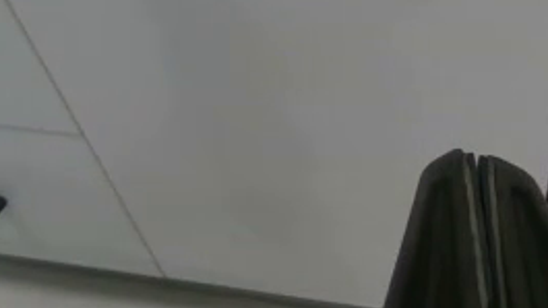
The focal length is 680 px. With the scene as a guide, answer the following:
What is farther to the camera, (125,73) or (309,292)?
(309,292)

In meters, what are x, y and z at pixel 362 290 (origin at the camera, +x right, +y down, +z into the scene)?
(0.095, 0.147, 0.714)

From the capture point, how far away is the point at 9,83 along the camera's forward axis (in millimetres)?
611

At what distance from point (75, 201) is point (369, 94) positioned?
357mm

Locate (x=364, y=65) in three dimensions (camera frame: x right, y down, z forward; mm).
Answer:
(66, -63, 484)

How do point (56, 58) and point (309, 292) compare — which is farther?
point (309, 292)

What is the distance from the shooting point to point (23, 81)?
604mm

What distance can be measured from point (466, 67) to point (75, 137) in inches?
14.06

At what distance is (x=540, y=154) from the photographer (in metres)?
0.495

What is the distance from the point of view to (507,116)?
0.480m

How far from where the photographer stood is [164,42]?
524 millimetres

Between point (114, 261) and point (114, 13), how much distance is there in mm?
365

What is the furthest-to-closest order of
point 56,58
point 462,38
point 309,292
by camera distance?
point 309,292, point 56,58, point 462,38

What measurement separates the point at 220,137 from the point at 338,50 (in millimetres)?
149

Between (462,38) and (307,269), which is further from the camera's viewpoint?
(307,269)

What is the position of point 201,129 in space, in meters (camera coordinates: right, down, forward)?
(-0.057, -0.019, 0.586)

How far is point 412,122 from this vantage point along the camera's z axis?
51.1 cm

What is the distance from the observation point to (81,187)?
2.303 feet

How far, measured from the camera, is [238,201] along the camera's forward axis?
64.8 centimetres

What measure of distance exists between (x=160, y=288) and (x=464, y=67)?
580mm

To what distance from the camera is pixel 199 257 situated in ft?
2.449

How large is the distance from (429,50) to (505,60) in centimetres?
5.3

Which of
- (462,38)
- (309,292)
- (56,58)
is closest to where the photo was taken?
(462,38)
